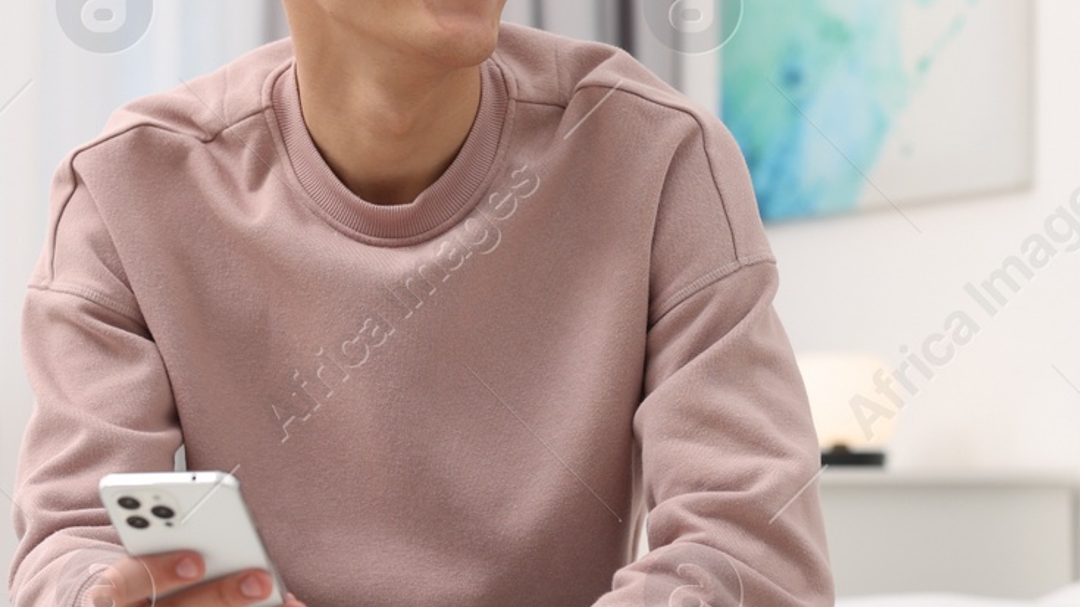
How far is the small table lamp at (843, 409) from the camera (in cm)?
344.5
